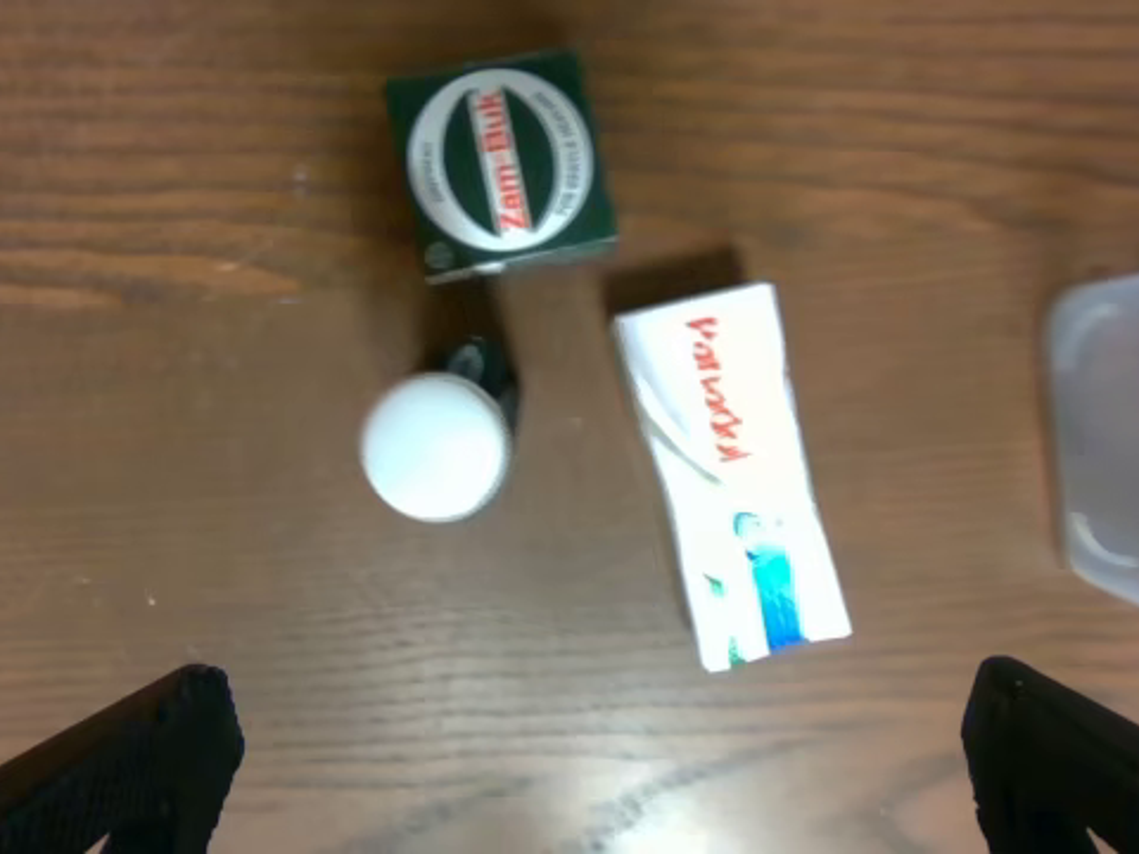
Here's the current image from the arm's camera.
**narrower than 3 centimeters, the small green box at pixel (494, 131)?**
no

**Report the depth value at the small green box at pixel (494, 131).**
237 millimeters

